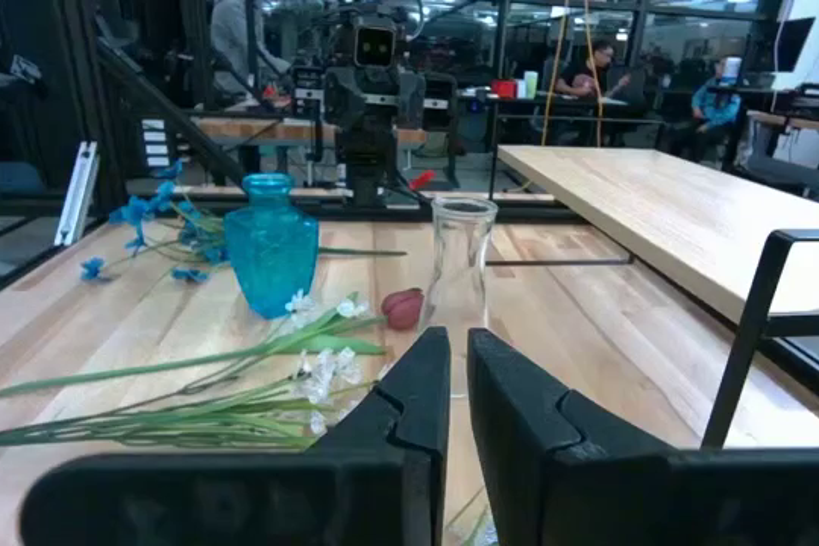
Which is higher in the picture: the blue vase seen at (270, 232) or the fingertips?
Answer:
the blue vase seen at (270, 232)
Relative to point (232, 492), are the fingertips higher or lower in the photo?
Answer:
higher
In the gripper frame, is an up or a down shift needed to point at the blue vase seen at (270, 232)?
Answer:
down
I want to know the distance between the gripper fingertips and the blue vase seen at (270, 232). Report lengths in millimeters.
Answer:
357 millimeters
